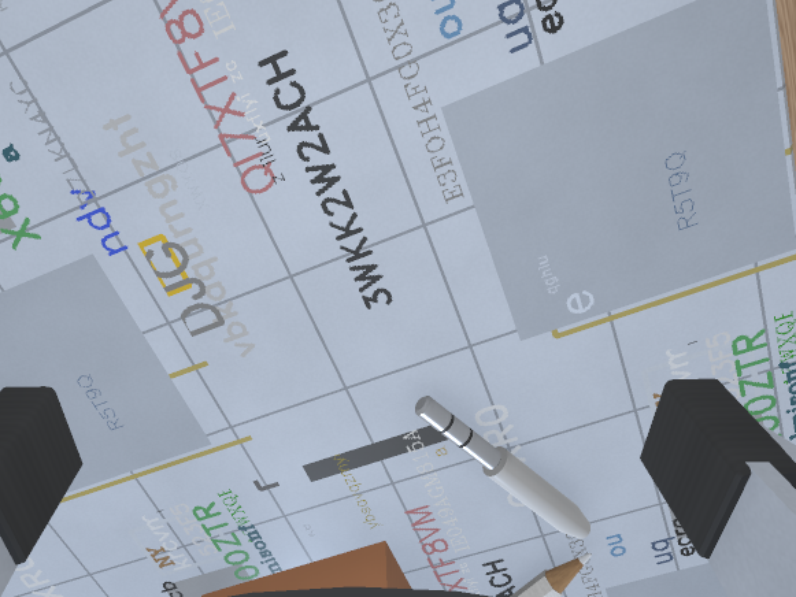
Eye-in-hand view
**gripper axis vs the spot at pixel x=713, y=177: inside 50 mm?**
No.

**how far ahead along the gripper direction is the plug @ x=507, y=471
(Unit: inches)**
1.3 in along the approach axis.

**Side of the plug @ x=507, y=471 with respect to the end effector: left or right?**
Right, I think.

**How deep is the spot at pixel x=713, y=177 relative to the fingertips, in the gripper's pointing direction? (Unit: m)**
0.052 m in the pointing direction.

